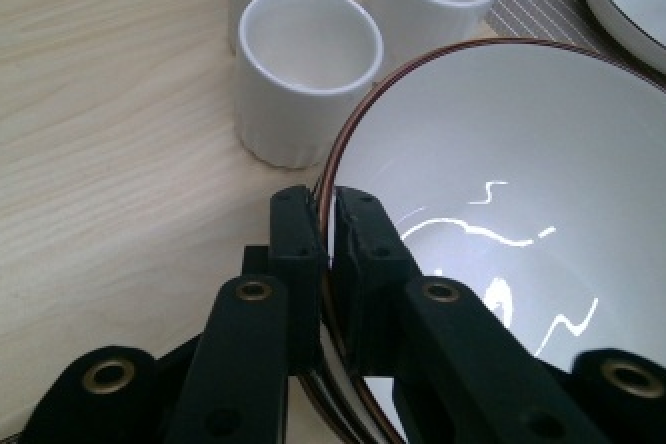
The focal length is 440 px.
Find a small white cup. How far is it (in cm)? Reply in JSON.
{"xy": [311, 43], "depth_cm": 21.5}
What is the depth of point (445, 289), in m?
0.073
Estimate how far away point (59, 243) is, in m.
0.198
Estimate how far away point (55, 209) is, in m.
0.205
